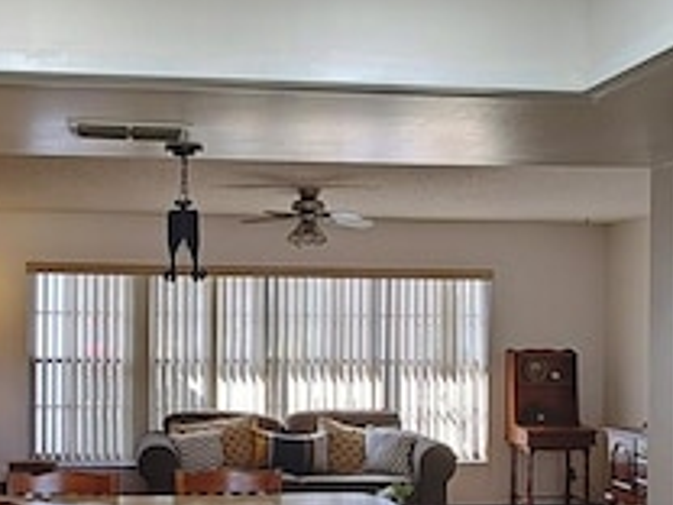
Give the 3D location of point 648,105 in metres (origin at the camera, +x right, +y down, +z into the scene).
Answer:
(0.76, -0.36, 2.33)

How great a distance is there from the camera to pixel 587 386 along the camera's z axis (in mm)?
7499

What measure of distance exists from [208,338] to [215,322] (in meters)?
0.14

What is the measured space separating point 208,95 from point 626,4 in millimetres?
965

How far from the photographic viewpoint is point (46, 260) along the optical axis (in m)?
6.46

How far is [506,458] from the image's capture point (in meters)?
7.28

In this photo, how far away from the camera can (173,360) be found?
664 cm

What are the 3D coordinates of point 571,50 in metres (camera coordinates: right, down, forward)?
(0.54, -0.48, 2.21)

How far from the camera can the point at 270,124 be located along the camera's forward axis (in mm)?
2454

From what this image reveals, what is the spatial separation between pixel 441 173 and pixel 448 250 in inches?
94.7

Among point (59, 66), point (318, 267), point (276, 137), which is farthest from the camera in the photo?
point (318, 267)

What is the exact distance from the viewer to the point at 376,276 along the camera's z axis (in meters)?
7.03

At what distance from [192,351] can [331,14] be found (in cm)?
497

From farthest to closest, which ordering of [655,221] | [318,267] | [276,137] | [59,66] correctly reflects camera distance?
[318,267]
[655,221]
[276,137]
[59,66]

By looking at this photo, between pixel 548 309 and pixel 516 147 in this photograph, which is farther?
pixel 548 309

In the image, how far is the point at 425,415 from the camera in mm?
7125

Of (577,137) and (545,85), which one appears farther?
(577,137)

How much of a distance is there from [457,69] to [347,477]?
4467 millimetres

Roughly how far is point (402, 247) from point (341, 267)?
56 cm

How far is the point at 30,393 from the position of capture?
251 inches

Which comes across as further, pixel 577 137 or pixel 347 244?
pixel 347 244

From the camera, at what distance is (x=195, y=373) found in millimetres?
6675

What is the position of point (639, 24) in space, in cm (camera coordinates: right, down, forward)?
(64, -49, 202)
